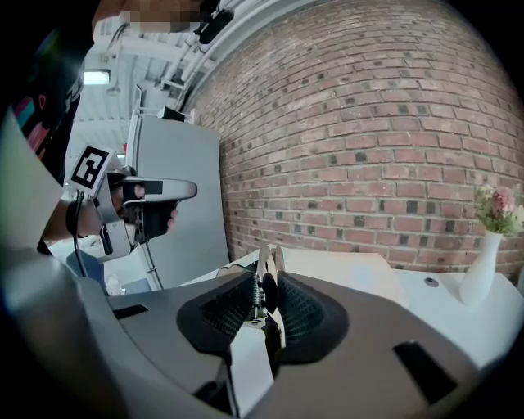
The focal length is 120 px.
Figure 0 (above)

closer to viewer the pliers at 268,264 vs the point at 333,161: The pliers at 268,264
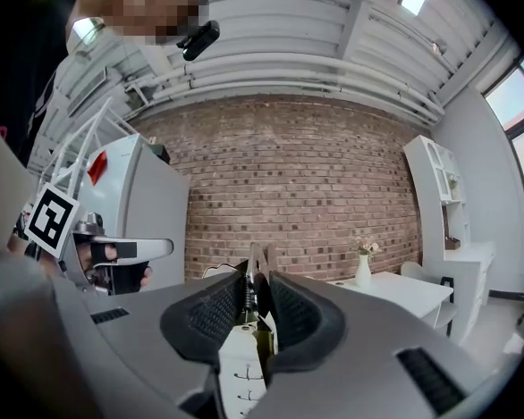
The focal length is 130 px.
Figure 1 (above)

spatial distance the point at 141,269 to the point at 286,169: 108 cm
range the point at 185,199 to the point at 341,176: 128 cm
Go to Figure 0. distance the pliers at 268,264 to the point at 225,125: 109 cm
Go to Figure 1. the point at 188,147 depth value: 114 cm
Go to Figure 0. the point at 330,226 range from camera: 48 cm
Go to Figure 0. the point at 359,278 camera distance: 25 cm
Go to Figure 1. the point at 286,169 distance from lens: 107 cm
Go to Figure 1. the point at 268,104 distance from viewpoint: 121 cm
